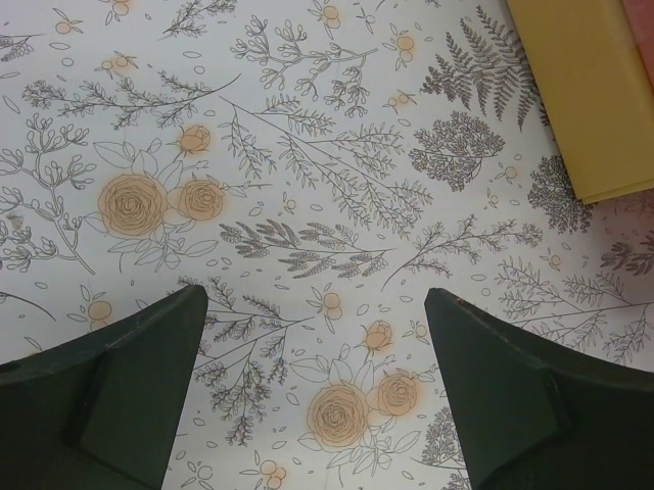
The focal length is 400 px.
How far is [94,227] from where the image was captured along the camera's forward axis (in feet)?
0.783

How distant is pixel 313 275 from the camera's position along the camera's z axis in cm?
25.8

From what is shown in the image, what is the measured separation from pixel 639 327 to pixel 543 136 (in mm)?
160

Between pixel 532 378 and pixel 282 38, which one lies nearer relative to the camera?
pixel 532 378

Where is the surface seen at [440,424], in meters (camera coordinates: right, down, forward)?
(0.080, 0.115, 0.261)

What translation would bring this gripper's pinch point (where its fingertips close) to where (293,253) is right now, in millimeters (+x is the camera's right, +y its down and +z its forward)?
(-15, -15, 108)

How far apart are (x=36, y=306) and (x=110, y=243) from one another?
54mm

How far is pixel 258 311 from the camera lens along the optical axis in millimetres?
249

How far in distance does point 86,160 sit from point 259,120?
4.29 inches

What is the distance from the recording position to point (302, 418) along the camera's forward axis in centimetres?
24.7

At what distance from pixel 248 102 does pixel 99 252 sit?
13.3 centimetres

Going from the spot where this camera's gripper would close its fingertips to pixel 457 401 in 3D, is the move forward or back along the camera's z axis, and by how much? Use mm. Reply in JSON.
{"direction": "back", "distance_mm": 29}

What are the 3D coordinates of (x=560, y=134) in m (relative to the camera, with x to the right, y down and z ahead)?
(0.176, -0.083, 0.289)

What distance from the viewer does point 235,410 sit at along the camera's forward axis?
0.240 meters

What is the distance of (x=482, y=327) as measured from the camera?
102mm

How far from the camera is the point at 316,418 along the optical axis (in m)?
0.248

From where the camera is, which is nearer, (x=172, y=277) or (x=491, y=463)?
(x=491, y=463)

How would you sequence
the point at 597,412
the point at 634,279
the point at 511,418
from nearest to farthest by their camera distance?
the point at 597,412 → the point at 511,418 → the point at 634,279

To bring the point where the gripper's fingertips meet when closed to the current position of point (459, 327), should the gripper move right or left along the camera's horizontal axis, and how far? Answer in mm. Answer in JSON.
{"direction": "right", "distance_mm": 42}

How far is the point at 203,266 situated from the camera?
0.247 metres

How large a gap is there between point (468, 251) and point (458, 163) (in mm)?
63

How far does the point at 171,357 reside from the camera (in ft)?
0.385

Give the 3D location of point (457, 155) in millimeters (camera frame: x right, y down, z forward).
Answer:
(99, -67, 287)

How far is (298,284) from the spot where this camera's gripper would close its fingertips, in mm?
107

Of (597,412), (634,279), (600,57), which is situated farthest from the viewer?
(634,279)

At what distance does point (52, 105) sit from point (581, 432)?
29.6cm

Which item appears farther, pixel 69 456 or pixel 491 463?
pixel 491 463
